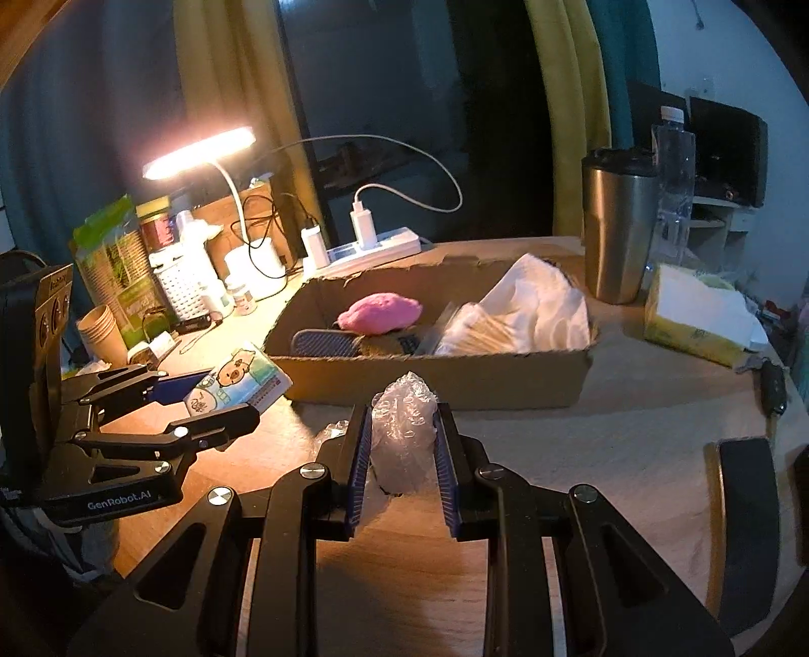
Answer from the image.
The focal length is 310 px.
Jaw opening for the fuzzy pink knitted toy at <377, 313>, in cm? approx. 3.3cm
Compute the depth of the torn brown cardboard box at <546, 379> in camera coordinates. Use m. approx. 0.190m
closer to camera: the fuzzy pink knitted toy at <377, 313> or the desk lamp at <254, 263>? the fuzzy pink knitted toy
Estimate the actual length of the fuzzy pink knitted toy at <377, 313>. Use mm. approx. 73mm
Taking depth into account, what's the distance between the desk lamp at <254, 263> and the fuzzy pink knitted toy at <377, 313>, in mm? approx. 321mm
